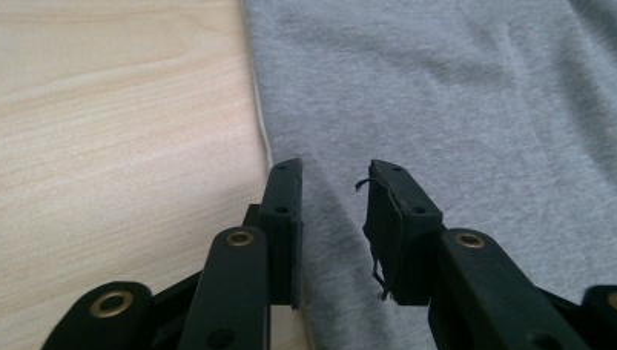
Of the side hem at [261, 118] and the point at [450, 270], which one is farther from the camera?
side hem at [261, 118]

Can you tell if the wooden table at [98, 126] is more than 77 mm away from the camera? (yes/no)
yes

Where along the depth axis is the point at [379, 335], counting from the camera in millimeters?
101

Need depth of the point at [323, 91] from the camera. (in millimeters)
154

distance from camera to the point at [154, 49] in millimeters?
146

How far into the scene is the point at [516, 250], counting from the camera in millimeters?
136

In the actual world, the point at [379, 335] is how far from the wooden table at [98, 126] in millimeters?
125

